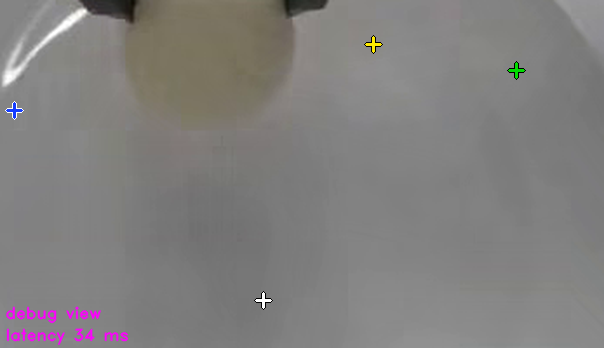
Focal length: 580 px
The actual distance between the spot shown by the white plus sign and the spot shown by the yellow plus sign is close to 13.1 cm.
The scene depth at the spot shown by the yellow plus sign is 27.5 cm.
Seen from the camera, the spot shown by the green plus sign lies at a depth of 26.3 cm.
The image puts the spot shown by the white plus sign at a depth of 27.4 cm.
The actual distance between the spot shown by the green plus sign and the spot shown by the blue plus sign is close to 25.3 cm.
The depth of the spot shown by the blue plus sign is 29.6 cm.
